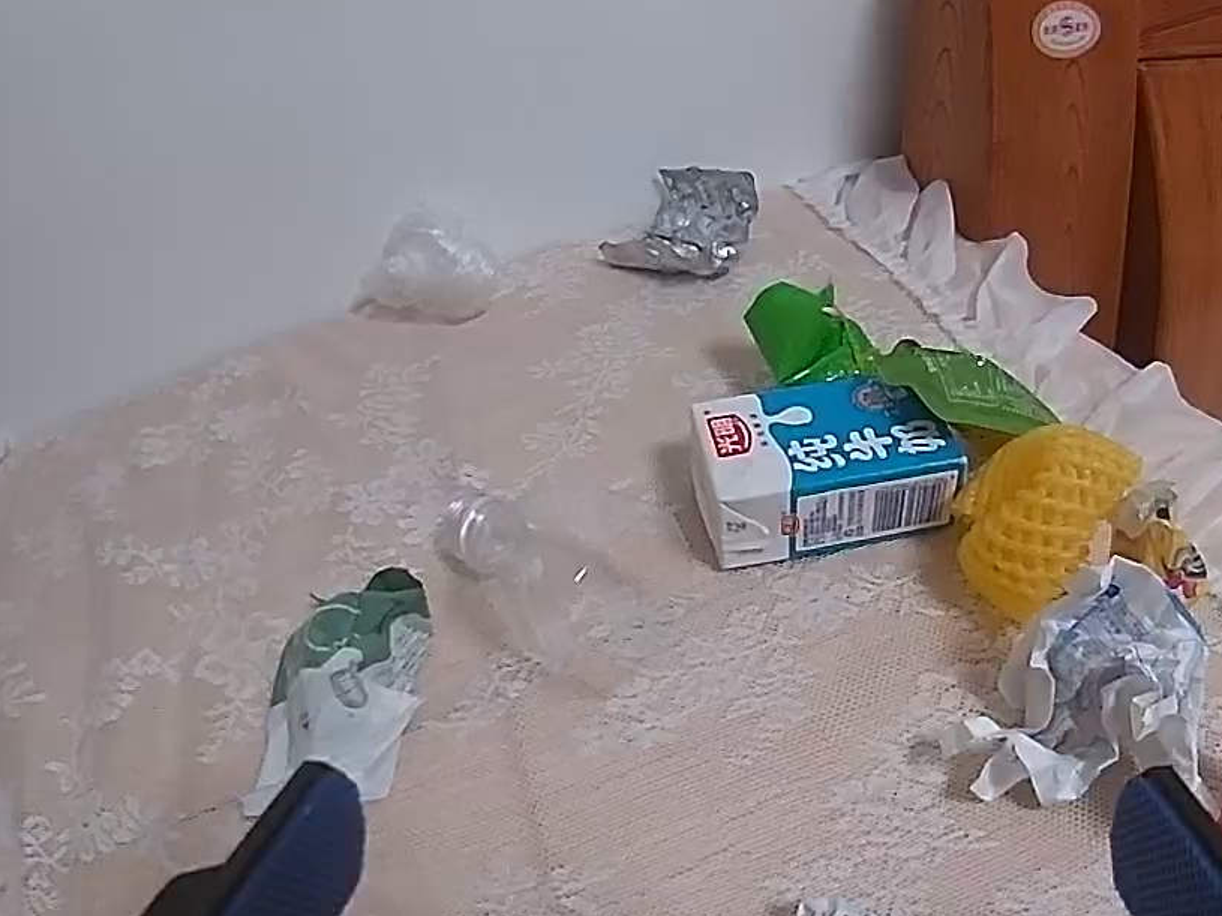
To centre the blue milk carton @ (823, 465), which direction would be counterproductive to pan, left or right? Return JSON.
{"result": "left"}

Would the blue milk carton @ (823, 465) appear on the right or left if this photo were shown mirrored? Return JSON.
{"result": "left"}

